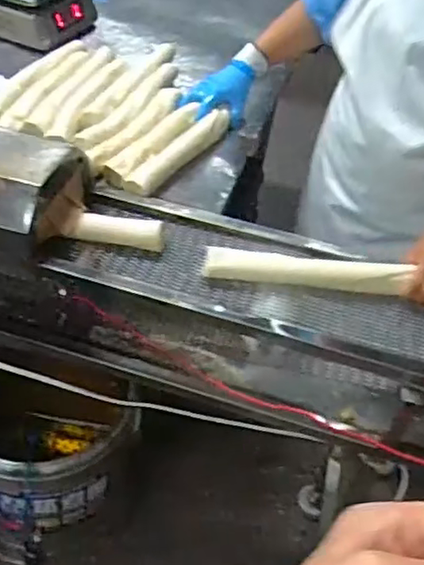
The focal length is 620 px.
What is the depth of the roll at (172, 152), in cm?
111.6
